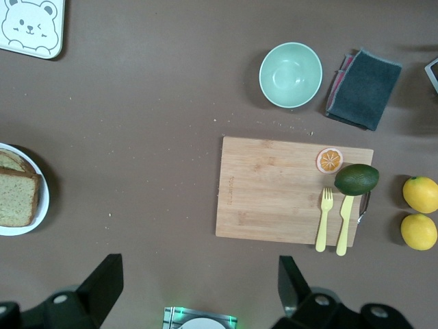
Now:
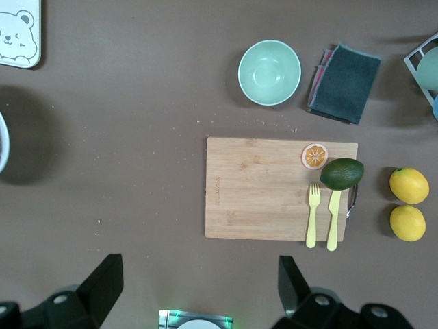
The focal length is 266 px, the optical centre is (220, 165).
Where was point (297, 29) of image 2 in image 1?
[319, 33]
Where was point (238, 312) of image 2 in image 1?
[243, 311]
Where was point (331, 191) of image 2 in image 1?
[344, 196]
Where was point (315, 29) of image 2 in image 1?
[337, 34]
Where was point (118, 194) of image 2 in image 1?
[130, 189]
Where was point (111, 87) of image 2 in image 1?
[130, 82]
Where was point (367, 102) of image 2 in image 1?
[385, 109]
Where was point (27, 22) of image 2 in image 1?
[50, 13]
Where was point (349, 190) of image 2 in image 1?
[362, 196]
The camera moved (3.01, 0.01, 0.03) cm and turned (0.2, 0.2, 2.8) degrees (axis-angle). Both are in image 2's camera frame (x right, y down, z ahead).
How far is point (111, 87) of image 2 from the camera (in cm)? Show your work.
In image 1: (130, 82)
Lens distortion: small
With the camera's turn undone = (130, 82) rotated by (-0.2, -0.2, -2.8) degrees = (125, 87)
Disparity in x = 125 - 111 = 14 px
Pixels from centre = 125 - 220 = -95 px
Depth = (focal length · move right - pixels from centre · move ahead) / disparity = (266 · 3.01 - (-95) · 0.03) / 14 = (800.66 - (-2.85)) / 14 = 803.51 / 14 = 57.4 cm
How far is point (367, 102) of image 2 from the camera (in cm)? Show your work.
In image 1: (385, 109)
Lens distortion: small
With the camera's turn undone = (385, 109) rotated by (-0.2, -0.2, -2.8) degrees = (381, 102)
Disparity in x = 381 - 367 = 14 px
Pixels from centre = 381 - 220 = 161 px
Depth = (focal length · move right - pixels from centre · move ahead) / disparity = (266 · 3.01 - 161 · 0.03) / 14 = (800.66 - 4.83) / 14 = 795.83 / 14 = 56.8 cm
